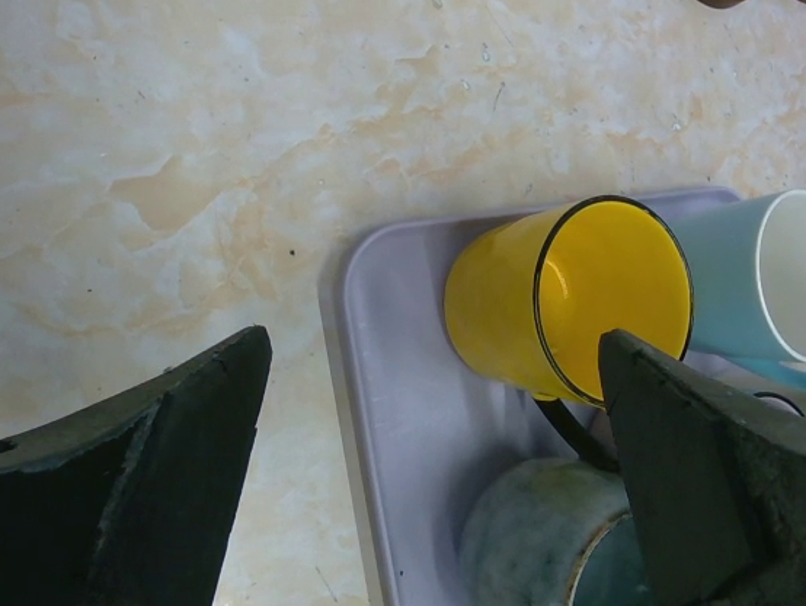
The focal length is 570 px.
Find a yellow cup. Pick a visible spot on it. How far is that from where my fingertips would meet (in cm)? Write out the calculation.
Where the fingertips would meet: pixel (434, 344), depth ≈ 14.9 cm
Yellow cup: pixel (569, 302), depth ≈ 31.4 cm
Ahead = object depth − fingertip depth = 31.4 − 14.9 = 16.5 cm
Right of the fingertips ≈ 7.6 cm
Down from the fingertips ≈ -0.2 cm
Distance = √(ahead² + right² + down²) = √(16.5² + 7.6² + (-0.2)²) = 18.2 cm
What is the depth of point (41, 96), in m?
0.22
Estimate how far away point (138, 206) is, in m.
0.23
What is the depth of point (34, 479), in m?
0.06
